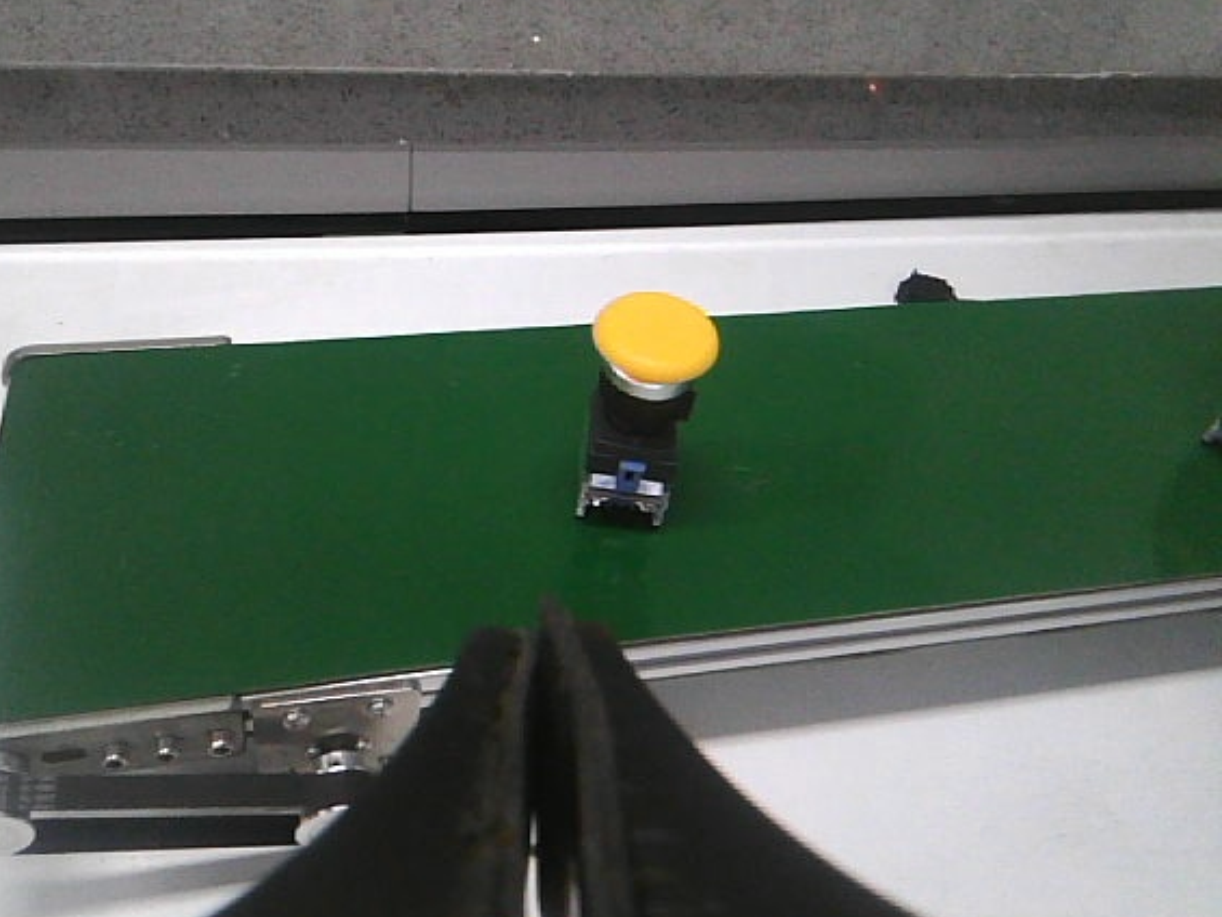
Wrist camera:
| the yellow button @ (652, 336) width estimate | 3.7 cm |
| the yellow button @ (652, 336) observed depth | 31.5 cm |
